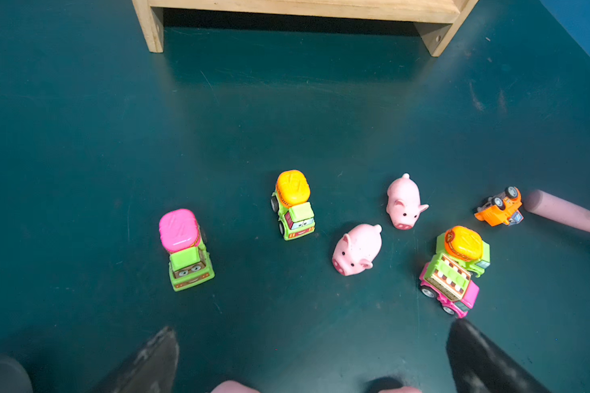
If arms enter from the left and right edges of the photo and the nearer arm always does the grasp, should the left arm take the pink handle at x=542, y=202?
no
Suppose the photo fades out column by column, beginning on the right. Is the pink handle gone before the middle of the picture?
yes
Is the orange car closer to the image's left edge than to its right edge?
no
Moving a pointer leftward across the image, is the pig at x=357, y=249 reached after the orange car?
yes
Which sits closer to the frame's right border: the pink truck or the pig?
the pink truck
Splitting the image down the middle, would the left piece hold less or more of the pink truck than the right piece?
less
